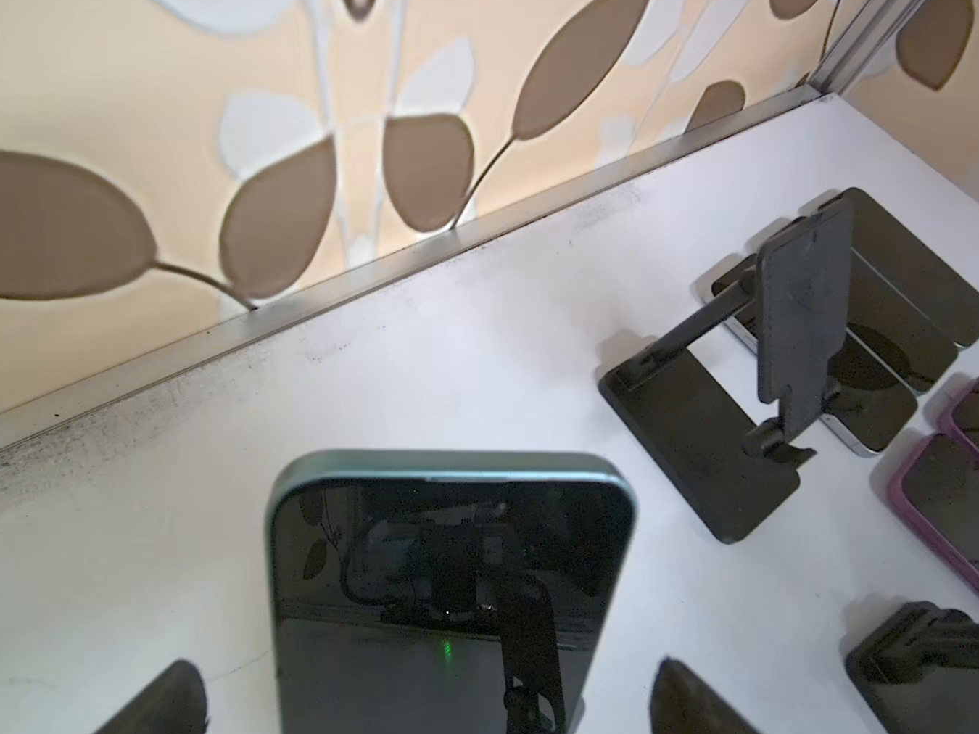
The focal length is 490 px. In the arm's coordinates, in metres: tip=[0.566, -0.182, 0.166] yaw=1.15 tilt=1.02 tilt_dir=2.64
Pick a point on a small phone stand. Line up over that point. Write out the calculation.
Small phone stand: at (729, 462)
Going straight down, the gripper lands at: (385, 714)
Gap right in the picture ≈ 0.199 m
Gap up in the picture ≈ 0.120 m
Picture right, in the arm's axes = (cos(yaw), sin(yaw)) = (cos(1.15), sin(1.15)) = (0.408, 0.913)
Picture up, in the arm's axes = (-sin(yaw), cos(yaw)) = (-0.913, 0.408)
Move = gap right * picture right + gap up * picture up = 0.199 * (0.408, 0.913) + 0.120 * (-0.913, 0.408) = (-0.028, 0.231) m
Goal = tip + move = (0.566, -0.182) + (-0.028, 0.231) = (0.538, 0.049) m
Distance to move = sqrt((-0.028)^2 + 0.231^2) = 0.233 m
Already lined up (within 0.02 m)? 0.233 >= 0.02, so no
